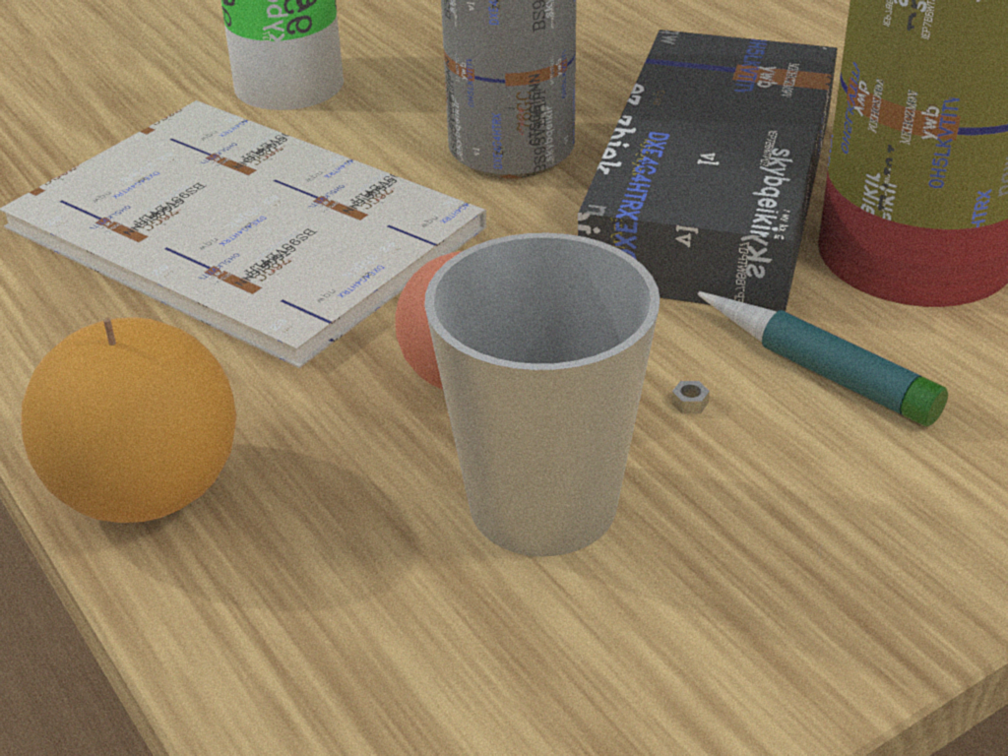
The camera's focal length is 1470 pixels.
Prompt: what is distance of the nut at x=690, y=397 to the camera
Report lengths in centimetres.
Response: 59.3 cm

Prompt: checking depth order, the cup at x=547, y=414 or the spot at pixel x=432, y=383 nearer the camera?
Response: The cup at x=547, y=414

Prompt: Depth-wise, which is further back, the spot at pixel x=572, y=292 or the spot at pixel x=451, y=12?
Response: The spot at pixel x=451, y=12

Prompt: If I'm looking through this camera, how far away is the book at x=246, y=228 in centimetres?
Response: 67.9 cm

